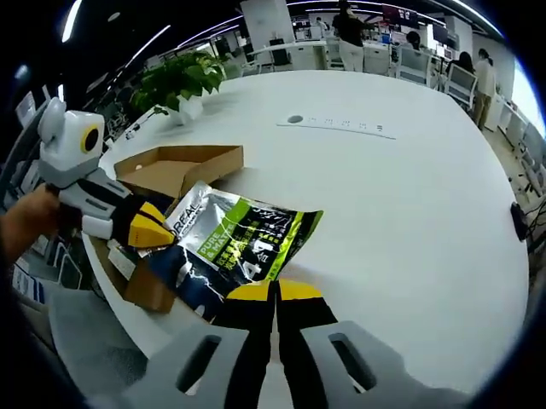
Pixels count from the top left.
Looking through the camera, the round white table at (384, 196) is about 24.3 cm away.
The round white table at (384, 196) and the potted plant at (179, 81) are 66.7 cm apart.
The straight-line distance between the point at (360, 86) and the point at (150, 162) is 74.9 cm.
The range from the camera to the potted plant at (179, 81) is 44.8 cm.
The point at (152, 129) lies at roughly 74.6 cm from the camera.
